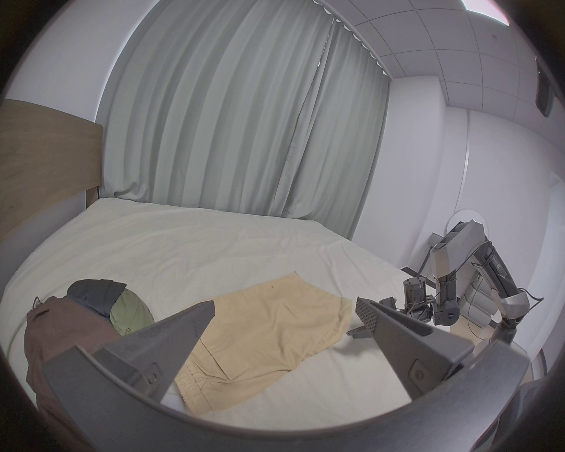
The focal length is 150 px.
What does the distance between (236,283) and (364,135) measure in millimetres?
2098

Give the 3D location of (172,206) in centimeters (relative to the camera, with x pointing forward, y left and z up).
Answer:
(90.9, 76.2, 14.2)

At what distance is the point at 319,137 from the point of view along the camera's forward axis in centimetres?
131.2

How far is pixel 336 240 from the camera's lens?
3.981 ft

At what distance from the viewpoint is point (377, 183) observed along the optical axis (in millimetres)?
1876

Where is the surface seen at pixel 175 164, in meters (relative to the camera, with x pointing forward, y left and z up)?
(0.882, 0.739, 0.431)

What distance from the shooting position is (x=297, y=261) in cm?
68.9

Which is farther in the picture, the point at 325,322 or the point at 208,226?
the point at 208,226

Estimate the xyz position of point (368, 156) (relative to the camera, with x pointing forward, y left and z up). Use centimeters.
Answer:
(175.3, -113.7, 93.1)

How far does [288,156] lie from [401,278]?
1.256m

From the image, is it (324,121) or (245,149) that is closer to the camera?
(245,149)

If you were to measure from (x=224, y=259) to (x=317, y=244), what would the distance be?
641 millimetres

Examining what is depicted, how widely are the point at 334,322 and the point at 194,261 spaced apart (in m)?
0.472

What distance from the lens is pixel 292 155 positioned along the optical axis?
126.0 cm

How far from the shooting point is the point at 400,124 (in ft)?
5.133

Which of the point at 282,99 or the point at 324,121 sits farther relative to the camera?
the point at 324,121

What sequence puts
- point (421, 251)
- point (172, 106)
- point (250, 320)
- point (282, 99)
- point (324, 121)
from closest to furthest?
point (250, 320), point (172, 106), point (282, 99), point (324, 121), point (421, 251)

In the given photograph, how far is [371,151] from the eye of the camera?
5.716 feet

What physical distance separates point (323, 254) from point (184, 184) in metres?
1.039

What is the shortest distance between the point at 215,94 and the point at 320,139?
0.989 m

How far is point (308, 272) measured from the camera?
62.0 centimetres

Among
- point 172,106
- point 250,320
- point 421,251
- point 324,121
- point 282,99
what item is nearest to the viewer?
point 250,320

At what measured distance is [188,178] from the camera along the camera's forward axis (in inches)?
37.15
